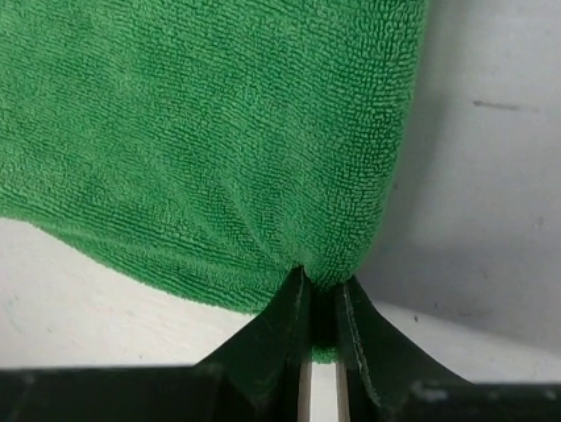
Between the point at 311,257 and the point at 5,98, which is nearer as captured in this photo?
the point at 311,257

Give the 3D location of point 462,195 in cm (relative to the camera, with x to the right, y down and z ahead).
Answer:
(4.4, -0.4, 12.2)

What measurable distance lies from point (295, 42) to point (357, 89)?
0.058ft

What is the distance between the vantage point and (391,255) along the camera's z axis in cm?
14.0

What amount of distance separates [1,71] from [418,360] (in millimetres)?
149

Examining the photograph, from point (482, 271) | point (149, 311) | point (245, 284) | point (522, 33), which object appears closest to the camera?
point (522, 33)

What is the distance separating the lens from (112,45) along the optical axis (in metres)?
0.141

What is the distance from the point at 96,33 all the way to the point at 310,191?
71 millimetres

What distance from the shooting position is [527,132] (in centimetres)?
10.8

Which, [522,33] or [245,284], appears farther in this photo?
[245,284]

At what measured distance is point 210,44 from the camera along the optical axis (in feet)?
0.419

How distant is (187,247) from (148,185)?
0.85 inches

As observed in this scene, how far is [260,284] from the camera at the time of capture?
156 millimetres

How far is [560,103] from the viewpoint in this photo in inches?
4.01

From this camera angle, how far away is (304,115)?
123mm

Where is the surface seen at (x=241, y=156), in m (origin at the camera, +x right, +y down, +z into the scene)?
(-0.010, -0.014, 0.137)

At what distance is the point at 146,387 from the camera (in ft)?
0.113

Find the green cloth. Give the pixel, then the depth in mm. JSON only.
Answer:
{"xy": [161, 66], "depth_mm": 137}
